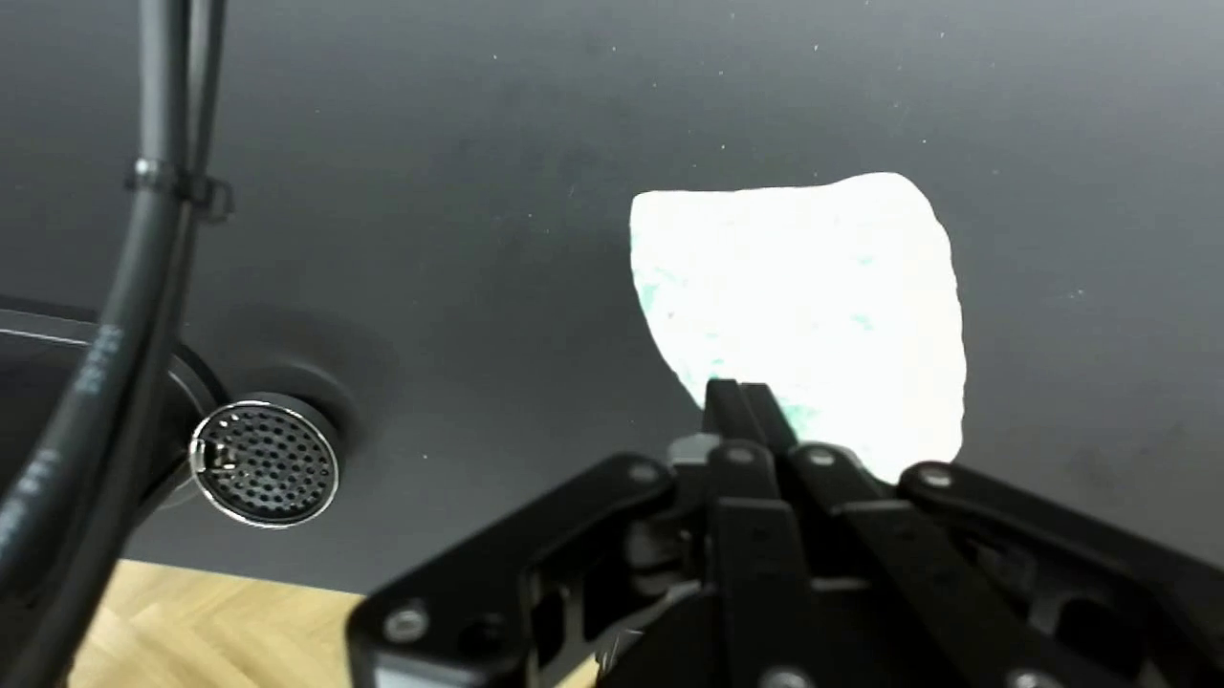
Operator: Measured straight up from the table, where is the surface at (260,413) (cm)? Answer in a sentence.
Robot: Its height is 1.8 centimeters.
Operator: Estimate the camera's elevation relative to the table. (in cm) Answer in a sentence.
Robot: The camera is at 41.4 centimeters.
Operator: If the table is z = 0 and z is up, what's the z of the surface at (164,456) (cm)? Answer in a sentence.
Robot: Its height is 3.3 centimeters.
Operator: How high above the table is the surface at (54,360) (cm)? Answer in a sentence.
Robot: It's 2.7 centimeters up.
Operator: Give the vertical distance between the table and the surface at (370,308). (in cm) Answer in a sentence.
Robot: It's 0.0 centimeters up.
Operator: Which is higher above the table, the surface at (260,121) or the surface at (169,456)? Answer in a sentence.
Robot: The surface at (169,456) is higher.
